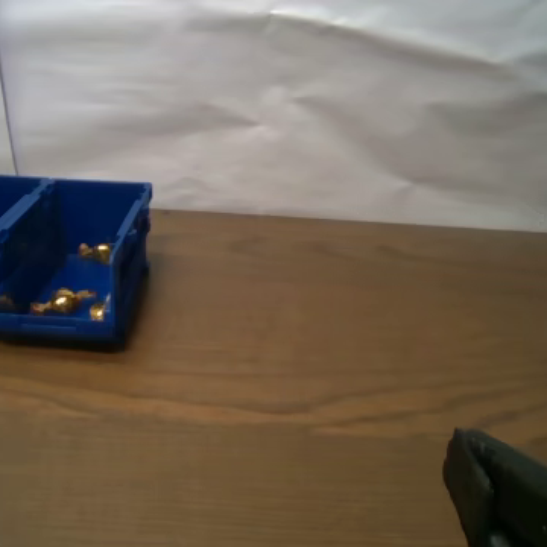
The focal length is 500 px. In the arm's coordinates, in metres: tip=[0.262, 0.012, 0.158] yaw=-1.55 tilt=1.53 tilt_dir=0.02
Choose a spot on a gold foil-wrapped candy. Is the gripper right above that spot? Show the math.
Gold foil-wrapped candy: pixel (98, 252)
Spot straight below the gripper: below the image
Offset right in the image ≈ -0.124 m
Offset up in the image ≈ 0.371 m
Image right, in the arm's axes = (cos(yaw), sin(yaw)) = (cos(-1.55), sin(-1.55)) = (0.021, -1.000)
Image up, in the arm's axes = (-sin(yaw), cos(yaw)) = (1.000, 0.021)
Move = offset right × image right + offset up × image up = -0.124 × (0.021, -1.000) + 0.371 × (1.000, 0.021) = (0.368, 0.132) m
New position = tip + move = (0.262, 0.012) + (0.368, 0.132) = (0.630, 0.144) m
Distance to move = √(0.368² + 0.132²) = 0.391 m
Lined up (within 0.02 m)? 0.391 ≥ 0.02, so no
